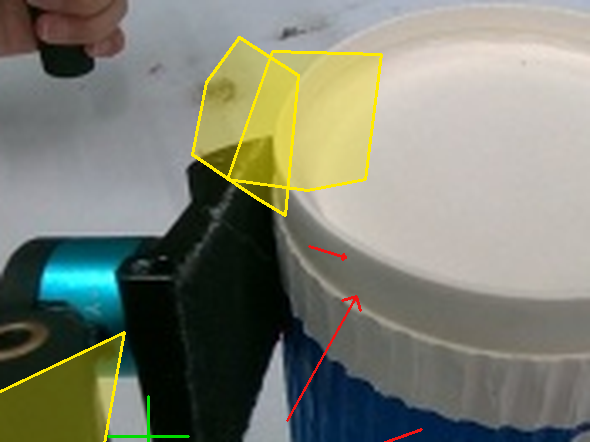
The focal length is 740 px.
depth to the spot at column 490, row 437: 74 millimetres.
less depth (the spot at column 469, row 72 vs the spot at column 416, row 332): The spot at column 416, row 332.
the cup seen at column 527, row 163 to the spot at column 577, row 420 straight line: 30 millimetres.
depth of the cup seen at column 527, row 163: 82 millimetres.
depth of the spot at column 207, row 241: 81 millimetres.
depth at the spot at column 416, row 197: 81 millimetres.
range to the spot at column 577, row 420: 71 millimetres.
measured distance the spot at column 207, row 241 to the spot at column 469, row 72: 41 millimetres.
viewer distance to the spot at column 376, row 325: 74 millimetres.
